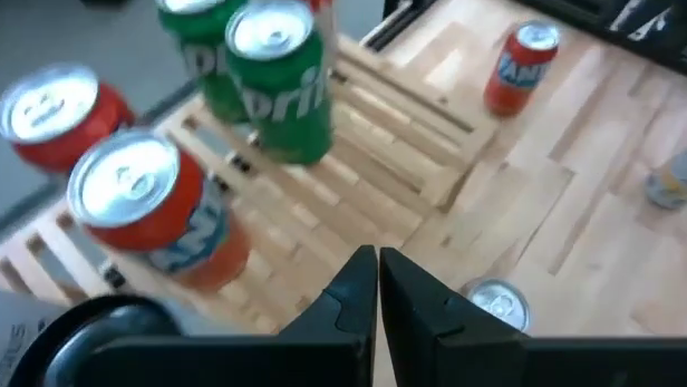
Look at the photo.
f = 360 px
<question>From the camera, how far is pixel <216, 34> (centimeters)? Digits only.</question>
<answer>24.8</answer>
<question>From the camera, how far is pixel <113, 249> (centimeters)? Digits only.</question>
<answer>17.7</answer>
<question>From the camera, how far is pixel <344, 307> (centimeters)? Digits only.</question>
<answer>6.7</answer>
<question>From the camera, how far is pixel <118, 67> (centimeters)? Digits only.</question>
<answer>177.2</answer>
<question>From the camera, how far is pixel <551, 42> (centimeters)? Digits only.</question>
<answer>44.7</answer>
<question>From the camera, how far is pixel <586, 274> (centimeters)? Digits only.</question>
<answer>43.3</answer>
